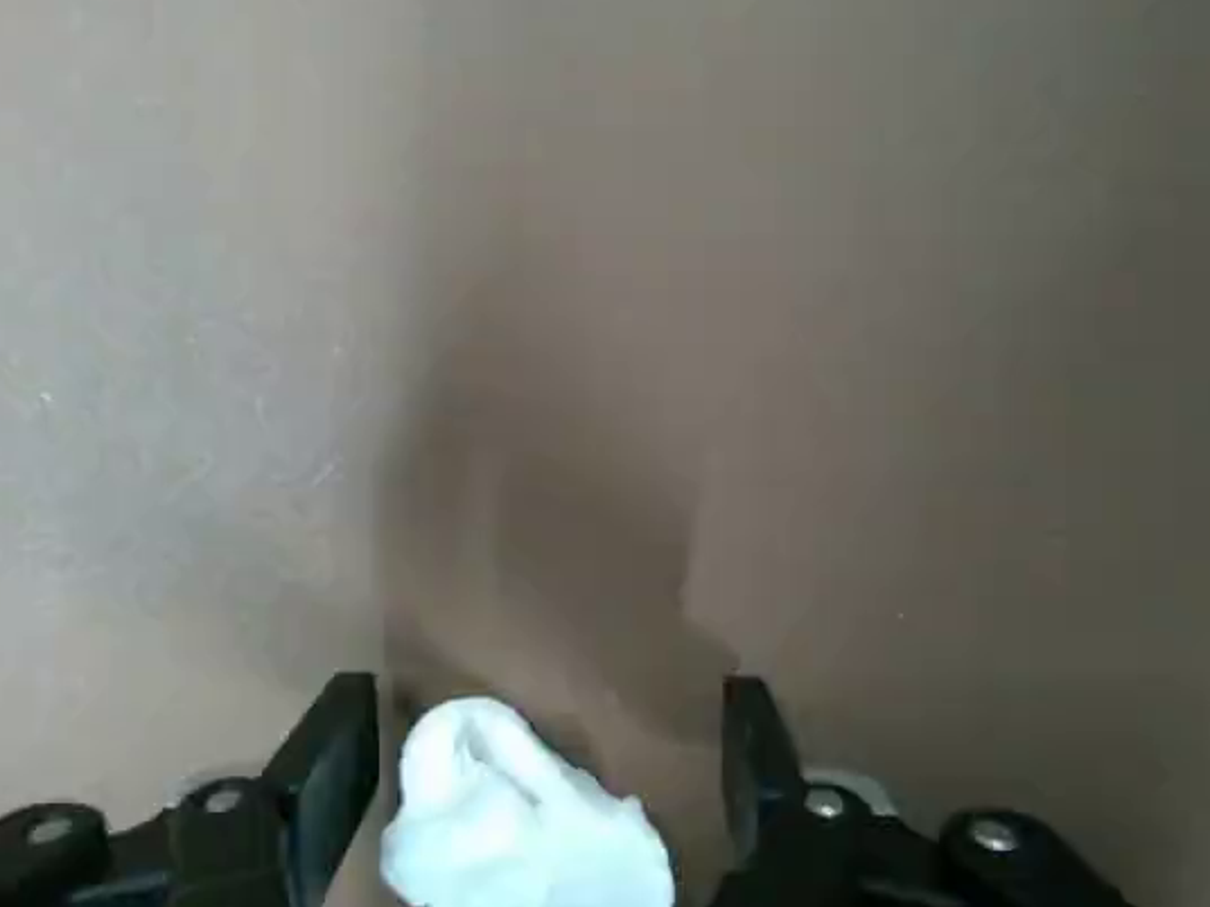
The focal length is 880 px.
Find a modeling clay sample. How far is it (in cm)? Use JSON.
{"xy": [524, 856], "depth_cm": 13.9}
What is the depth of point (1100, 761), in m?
0.153
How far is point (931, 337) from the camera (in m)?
0.135
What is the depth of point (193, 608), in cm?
16.1
